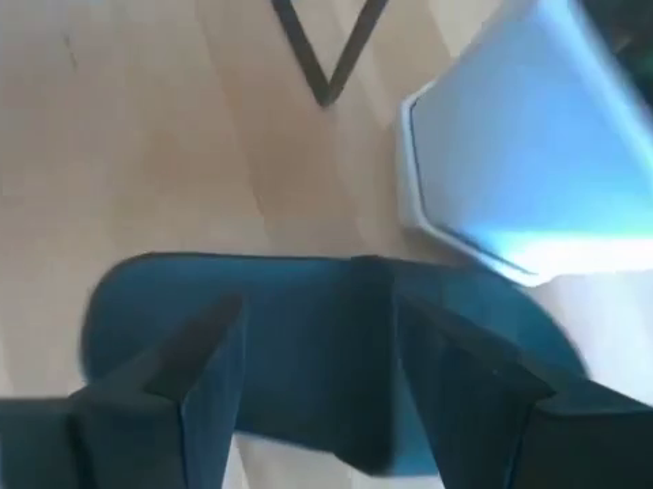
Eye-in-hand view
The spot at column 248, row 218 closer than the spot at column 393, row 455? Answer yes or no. no
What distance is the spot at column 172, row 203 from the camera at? 23.2cm
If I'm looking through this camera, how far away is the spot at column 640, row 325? 26.9cm
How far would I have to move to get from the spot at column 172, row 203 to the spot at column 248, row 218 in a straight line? 4.2cm
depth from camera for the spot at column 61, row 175 22.3cm
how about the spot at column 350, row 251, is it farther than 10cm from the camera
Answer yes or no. yes
